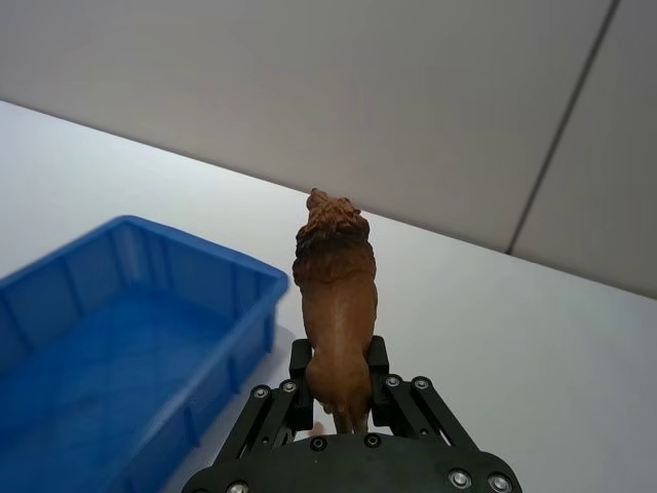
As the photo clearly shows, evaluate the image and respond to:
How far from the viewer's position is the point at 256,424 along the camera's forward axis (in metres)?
0.13

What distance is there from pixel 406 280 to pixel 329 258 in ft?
0.98

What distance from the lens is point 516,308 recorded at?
421mm

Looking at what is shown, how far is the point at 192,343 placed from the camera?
34.3 centimetres

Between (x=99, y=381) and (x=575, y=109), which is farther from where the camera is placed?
(x=575, y=109)

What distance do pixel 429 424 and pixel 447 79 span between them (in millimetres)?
407

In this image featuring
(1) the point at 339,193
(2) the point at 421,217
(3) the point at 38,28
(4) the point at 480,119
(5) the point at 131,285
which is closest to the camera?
(5) the point at 131,285

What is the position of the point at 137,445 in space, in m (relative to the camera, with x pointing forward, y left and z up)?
(0.203, 0.096, -0.101)

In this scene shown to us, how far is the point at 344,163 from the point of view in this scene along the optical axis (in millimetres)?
549

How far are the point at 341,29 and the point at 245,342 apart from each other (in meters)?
0.37

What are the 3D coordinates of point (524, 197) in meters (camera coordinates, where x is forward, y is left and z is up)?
(0.468, -0.229, 0.057)

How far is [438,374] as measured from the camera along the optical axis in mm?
344

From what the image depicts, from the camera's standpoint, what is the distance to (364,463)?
10.4 centimetres

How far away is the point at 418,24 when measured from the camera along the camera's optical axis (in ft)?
1.40

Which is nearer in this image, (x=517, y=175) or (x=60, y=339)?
(x=60, y=339)

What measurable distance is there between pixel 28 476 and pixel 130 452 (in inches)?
4.30

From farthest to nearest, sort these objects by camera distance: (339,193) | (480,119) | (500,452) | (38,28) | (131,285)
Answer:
(38,28)
(339,193)
(480,119)
(131,285)
(500,452)

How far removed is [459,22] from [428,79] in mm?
63

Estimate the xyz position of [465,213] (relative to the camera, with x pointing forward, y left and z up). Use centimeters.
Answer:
(50.8, -17.5, 4.3)

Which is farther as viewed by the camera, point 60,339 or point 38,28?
point 38,28

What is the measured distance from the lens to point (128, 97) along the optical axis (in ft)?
2.12

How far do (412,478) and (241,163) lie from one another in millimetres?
575

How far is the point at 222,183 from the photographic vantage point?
58.1 centimetres
